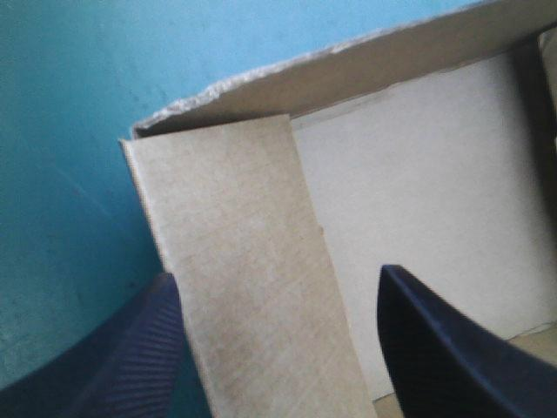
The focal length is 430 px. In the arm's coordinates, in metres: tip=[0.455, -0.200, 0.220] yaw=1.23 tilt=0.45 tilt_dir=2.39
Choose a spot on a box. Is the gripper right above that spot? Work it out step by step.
Box: at (397, 145)
Going straight down, the gripper lands at: (233, 252)
Offset right in the picture ≈ 0.105 m
Offset up in the picture ≈ 0.065 m
Picture right, in the arm's axes = (cos(yaw), sin(yaw)) = (cos(1.23), sin(1.23)) = (0.334, 0.942)
Picture up, in the arm's axes = (-sin(yaw), cos(yaw)) = (-0.942, 0.334)
Move = offset right × picture right + offset up × picture up = 0.105 × (0.334, 0.942) + 0.065 × (-0.942, 0.334) = (-0.026, 0.121) m
New position = tip + move = (0.455, -0.200) + (-0.026, 0.121) = (0.429, -0.079) m
Length of the move = √((-0.026)² + 0.121²) = 0.124 m
Lined up (within 0.02 m)? 0.124 ≥ 0.02, so no
